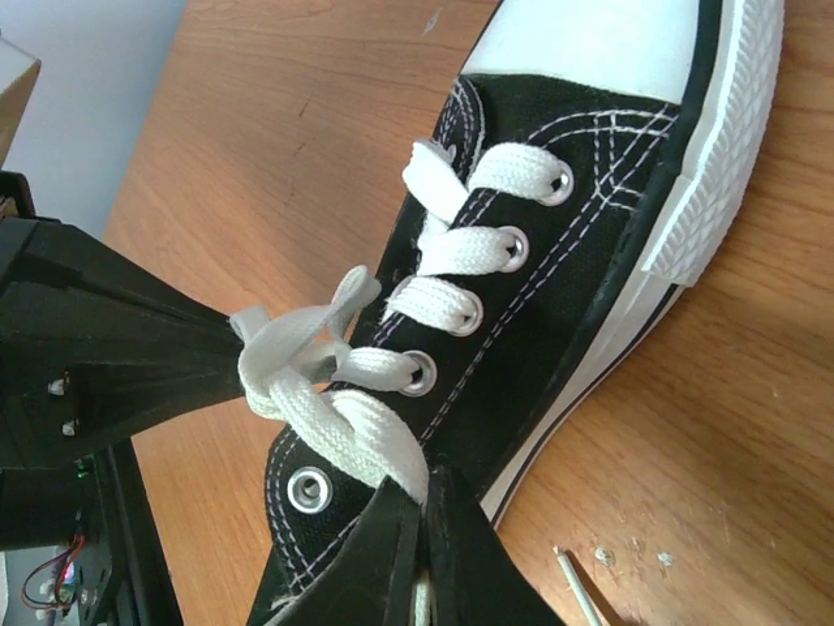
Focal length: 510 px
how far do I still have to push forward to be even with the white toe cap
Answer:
About 5.1 cm, forward only.
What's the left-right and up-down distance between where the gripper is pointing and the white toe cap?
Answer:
Correction is 3.5 cm to the right and 7.7 cm up.
